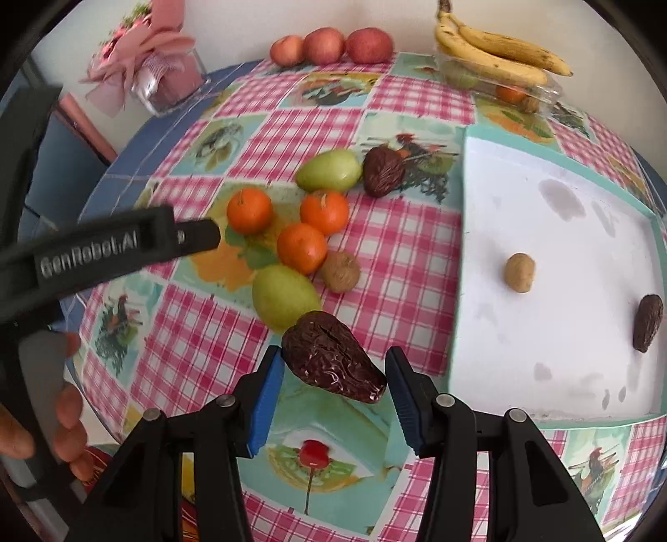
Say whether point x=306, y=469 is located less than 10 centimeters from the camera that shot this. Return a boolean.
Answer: False
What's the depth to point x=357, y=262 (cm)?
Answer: 16.5 centimeters
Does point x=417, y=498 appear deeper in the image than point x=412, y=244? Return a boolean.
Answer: False
